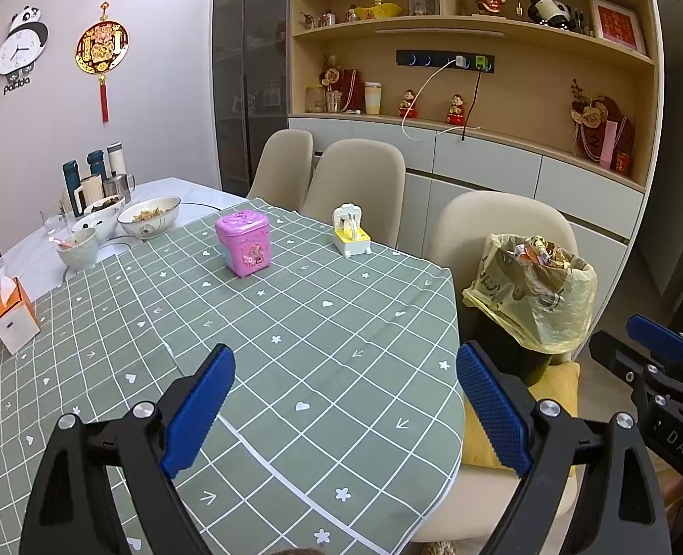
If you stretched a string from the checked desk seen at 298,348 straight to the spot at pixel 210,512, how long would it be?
22.9 cm
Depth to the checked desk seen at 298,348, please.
37.6 cm
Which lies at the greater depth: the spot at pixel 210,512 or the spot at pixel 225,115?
the spot at pixel 225,115
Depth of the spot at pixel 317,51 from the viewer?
135.4 cm
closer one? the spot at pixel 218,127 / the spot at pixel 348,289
the spot at pixel 348,289
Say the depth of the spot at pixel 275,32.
124.1 cm
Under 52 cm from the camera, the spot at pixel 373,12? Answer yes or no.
no
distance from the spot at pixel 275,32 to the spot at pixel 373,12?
58.5 cm
